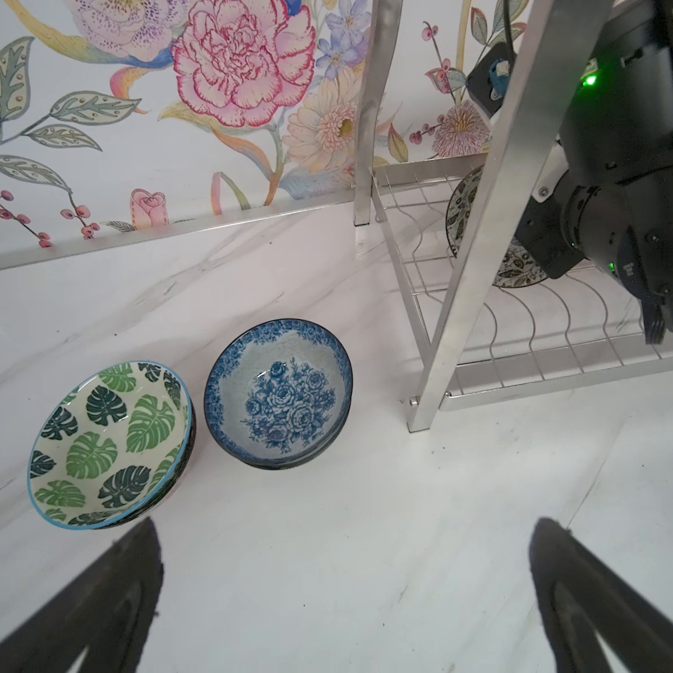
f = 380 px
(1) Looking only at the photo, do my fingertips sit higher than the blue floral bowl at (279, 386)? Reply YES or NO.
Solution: NO
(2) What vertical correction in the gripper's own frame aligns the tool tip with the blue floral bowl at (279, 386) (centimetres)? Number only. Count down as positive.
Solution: 11.0
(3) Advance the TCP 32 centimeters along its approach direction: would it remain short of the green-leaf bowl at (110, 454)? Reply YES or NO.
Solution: NO
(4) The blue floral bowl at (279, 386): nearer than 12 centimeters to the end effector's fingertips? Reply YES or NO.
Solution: NO
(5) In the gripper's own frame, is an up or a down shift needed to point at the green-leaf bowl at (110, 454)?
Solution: down
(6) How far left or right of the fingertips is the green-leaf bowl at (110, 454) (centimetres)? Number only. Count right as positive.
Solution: -20.0
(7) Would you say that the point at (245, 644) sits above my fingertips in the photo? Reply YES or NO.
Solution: NO
